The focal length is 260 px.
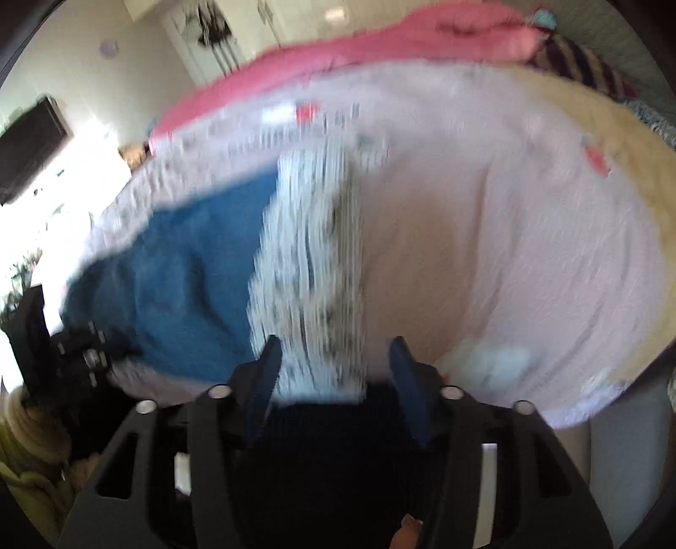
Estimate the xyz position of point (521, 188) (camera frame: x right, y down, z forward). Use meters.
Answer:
(0.146, -0.070, 0.155)

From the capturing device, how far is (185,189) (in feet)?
1.324

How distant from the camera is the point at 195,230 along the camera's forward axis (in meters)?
0.255

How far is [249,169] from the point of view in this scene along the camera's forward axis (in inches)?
13.49

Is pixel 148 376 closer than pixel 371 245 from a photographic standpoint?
No

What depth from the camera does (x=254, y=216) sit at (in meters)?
0.230

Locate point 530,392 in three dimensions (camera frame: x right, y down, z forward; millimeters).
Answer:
(109, 63, 103)

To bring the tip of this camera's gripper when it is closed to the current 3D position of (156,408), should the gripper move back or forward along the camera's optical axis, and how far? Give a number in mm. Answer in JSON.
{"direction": "back", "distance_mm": 68}

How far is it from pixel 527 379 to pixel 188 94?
3.742 m

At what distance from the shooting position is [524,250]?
0.452ft

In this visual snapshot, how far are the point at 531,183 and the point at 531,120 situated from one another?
0.460ft

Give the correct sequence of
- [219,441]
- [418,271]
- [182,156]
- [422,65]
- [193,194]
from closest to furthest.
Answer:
[219,441] → [418,271] → [193,194] → [422,65] → [182,156]

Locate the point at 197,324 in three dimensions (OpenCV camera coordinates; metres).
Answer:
(-0.116, 0.039, 0.194)

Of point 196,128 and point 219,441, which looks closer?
point 219,441

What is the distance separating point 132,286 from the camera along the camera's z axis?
249 mm

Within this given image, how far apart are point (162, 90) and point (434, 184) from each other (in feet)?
10.802

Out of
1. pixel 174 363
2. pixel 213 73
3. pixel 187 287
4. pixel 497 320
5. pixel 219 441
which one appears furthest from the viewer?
pixel 213 73

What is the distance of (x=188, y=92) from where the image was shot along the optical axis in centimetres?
223.4

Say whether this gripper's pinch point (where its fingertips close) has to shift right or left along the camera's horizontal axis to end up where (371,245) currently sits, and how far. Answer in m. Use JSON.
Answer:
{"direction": "right", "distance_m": 0.024}

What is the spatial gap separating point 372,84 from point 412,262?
17.54 inches

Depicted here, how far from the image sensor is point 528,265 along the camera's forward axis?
0.134 metres

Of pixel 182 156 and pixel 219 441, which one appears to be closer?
pixel 219 441

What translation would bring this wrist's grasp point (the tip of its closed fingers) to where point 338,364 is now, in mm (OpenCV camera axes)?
(1, 12, 13)

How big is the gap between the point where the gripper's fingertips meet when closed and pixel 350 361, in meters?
0.020

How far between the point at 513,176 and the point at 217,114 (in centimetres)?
87.2

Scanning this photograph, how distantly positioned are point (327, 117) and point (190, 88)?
342.6cm

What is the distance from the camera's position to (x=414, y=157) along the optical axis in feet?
0.736
